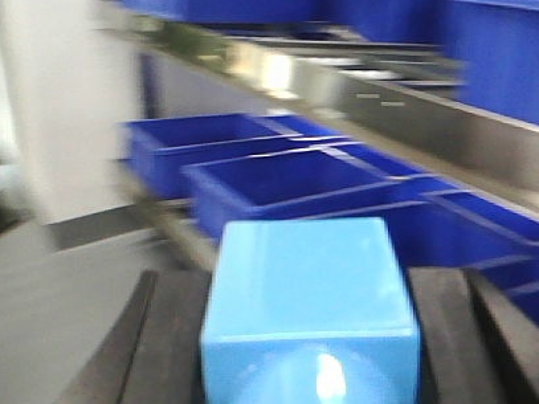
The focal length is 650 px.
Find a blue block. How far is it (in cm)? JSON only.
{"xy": [310, 341], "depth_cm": 9.2}
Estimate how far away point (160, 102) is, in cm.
226.3
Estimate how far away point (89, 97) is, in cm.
220.4
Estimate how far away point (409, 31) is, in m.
1.683
